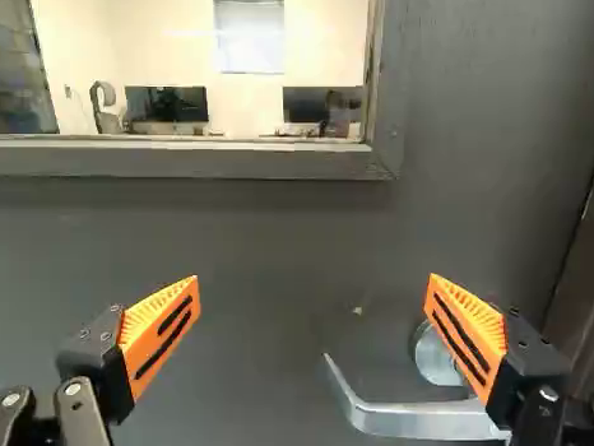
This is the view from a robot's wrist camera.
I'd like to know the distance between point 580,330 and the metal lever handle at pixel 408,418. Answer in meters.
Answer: It comes to 0.138 meters.
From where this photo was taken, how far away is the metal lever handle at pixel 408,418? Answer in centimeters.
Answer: 19.8 centimeters.
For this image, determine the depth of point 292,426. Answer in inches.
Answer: 11.5 inches, roughly.
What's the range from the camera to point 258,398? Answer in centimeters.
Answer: I'd say 28.4 centimeters.
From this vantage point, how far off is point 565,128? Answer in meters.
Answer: It's about 0.196 meters away.
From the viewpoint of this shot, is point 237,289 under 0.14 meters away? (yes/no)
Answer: No
